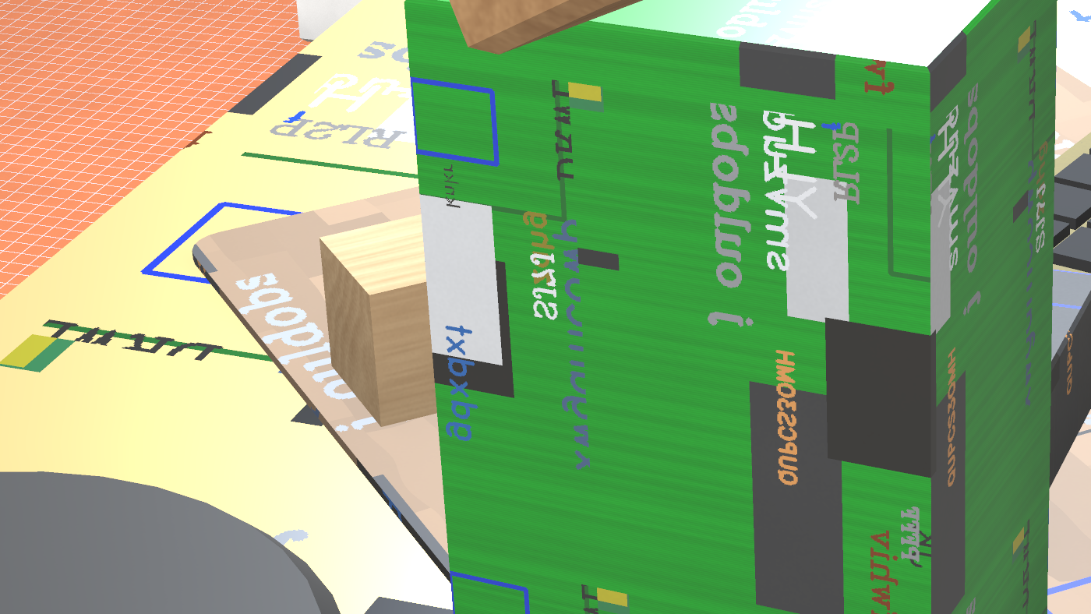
point-to-point distance the point at (78, 412)–the point at (1052, 381) (cm) = 23.1
point-to-point distance the point at (1062, 384)–the point at (685, 605) (cm) = 14.2
point-to-point distance the point at (537, 496)–the point at (920, 336) (cm) = 9.0
range to the point at (1052, 381) (cm) = 70.2
farther-by the point at (1062, 384) vs the point at (920, 336) (cm) = 15.5
